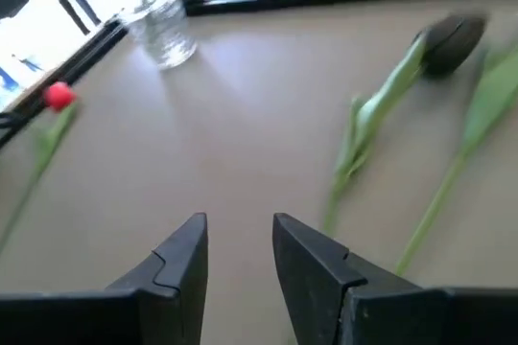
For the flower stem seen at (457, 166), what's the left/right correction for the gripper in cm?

12 centimeters right

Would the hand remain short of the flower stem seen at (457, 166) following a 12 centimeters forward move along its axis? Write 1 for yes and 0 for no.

0

